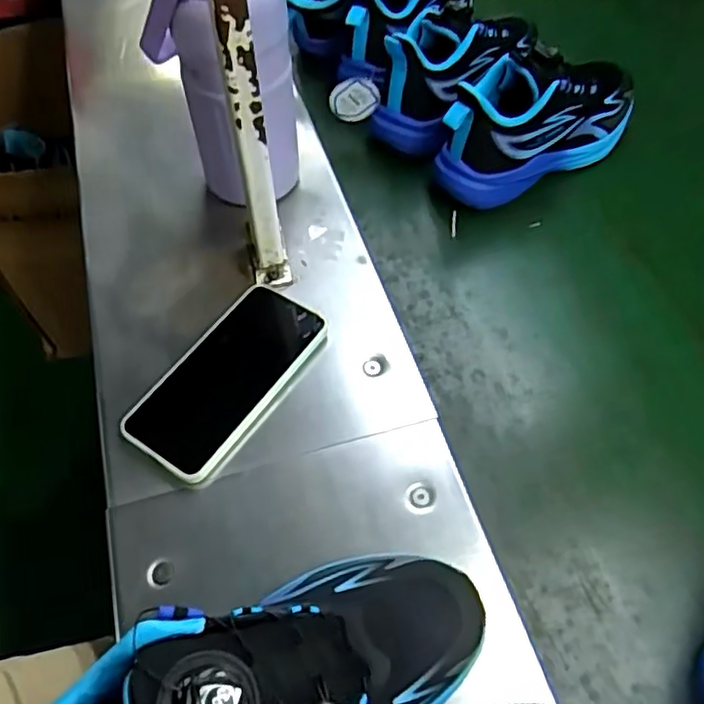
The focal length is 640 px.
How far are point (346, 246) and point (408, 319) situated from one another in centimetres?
8.9

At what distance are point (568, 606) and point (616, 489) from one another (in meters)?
0.096

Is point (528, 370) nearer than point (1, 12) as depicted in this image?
Yes

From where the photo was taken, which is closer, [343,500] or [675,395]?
[343,500]

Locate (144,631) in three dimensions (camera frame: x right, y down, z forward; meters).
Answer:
(-0.093, 0.126, 0.286)

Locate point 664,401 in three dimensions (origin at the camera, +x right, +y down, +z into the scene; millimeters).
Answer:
(246, 39, 502)

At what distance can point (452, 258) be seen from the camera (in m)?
0.582

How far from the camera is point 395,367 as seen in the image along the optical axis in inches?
19.52

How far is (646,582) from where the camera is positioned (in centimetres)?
41.5

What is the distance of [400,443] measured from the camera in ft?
1.483

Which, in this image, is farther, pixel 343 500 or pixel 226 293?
pixel 226 293

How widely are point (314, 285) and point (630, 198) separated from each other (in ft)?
1.121

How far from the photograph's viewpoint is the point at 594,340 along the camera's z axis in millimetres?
539

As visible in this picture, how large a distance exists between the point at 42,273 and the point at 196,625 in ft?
3.248

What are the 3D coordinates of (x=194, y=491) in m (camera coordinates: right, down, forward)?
(-0.108, 0.096, 0.438)

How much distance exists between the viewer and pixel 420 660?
0.320m

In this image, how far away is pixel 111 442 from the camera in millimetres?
454

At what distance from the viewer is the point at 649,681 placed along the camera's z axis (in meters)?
0.382

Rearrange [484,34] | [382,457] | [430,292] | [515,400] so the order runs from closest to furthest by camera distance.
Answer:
[382,457]
[515,400]
[430,292]
[484,34]

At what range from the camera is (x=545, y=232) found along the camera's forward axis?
0.611 metres

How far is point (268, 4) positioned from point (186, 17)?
0.059 meters

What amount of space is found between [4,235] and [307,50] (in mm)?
617

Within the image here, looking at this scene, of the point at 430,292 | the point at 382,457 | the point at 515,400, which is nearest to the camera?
the point at 382,457
